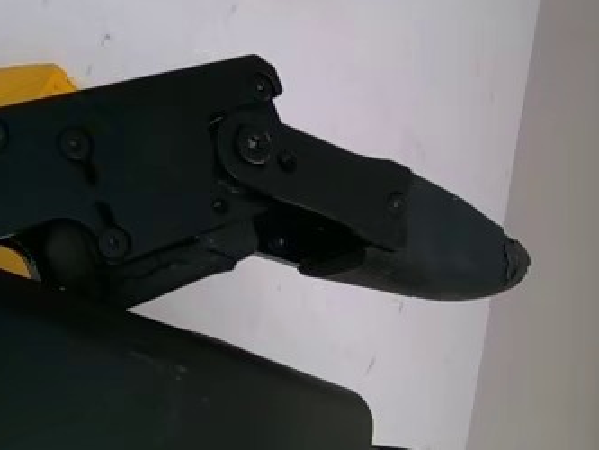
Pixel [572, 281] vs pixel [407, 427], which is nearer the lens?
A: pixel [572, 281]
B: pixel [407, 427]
B
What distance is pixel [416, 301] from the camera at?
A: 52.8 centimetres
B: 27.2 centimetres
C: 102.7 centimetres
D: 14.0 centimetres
A
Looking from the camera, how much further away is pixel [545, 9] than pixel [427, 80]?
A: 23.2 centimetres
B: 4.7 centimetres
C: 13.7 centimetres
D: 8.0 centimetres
A
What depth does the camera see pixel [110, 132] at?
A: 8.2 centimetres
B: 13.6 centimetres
A
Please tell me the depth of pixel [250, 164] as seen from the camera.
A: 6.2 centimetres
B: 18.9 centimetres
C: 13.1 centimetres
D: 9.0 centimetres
D
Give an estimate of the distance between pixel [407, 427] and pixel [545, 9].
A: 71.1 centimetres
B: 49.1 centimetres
B
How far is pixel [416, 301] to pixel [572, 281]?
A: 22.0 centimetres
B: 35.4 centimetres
A
